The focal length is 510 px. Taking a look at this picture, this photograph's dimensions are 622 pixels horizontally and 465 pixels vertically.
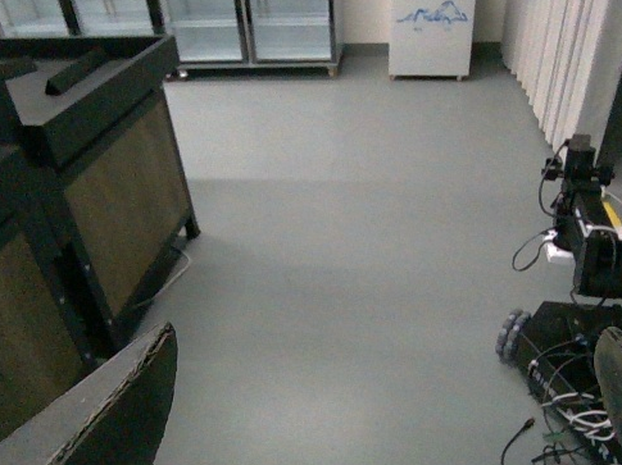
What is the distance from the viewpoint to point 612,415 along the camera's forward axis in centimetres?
9.3

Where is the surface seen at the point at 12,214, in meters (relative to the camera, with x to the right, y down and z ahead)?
(-0.562, -0.034, 0.995)

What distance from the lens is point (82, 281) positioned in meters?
1.189

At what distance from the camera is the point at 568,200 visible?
99.4cm

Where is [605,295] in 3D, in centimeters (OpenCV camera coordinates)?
(54.2, 11.6, 90.1)

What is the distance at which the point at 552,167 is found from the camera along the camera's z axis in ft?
3.458

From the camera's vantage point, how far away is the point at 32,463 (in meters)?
0.066

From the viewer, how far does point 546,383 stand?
1074mm

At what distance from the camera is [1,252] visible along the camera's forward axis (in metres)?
0.972

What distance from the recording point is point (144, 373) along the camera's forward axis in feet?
0.283

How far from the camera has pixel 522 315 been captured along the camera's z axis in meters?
1.221

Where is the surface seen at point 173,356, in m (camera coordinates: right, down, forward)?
(-0.027, 0.024, 0.102)
